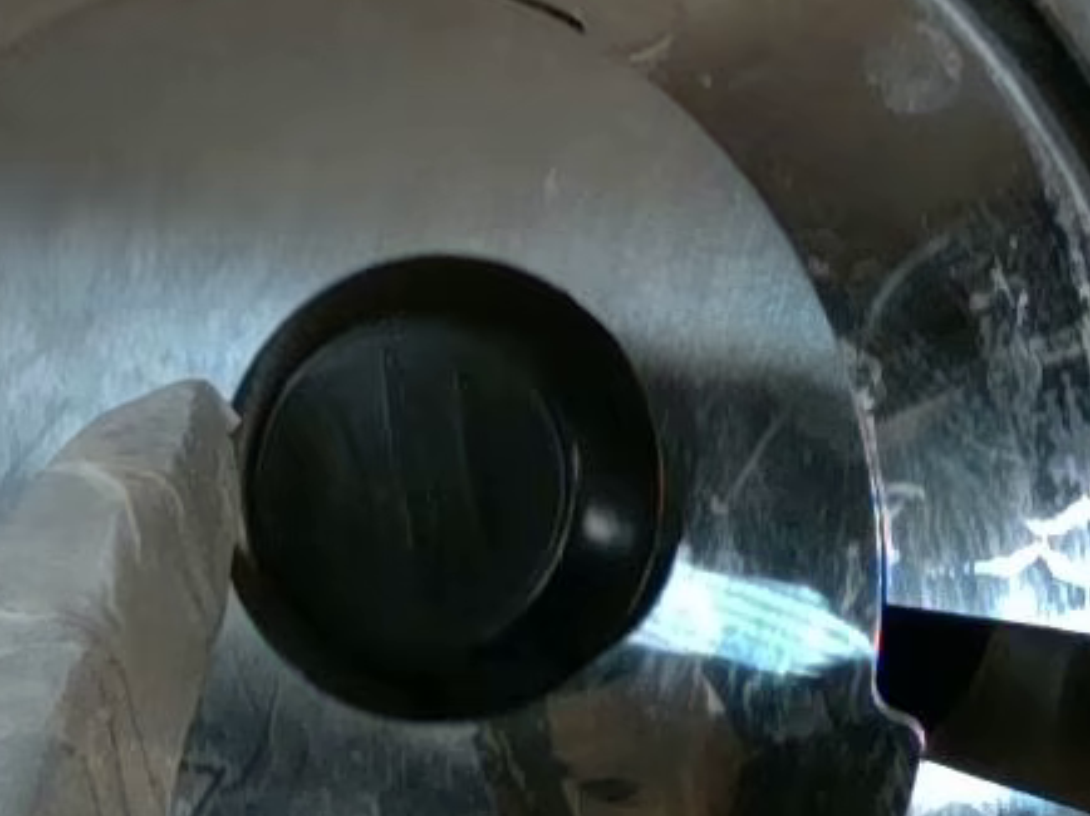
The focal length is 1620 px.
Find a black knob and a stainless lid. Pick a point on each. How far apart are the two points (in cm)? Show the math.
Black knob: at (450, 475), depth: about 15.1 cm
Stainless lid: at (3, 166), depth: about 18.8 cm
Difference in the image plane: about 7.0 cm
Depth difference = 18.8 - 15.1 = 3.7 cm
Total distance = sqrt(difference in the image plane^2 + depth difference^2) = sqrt(7.0^2 + 3.7^2) = 7.9 cm
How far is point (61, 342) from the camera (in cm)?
18.6
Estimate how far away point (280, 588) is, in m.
0.15
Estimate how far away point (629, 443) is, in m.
0.16
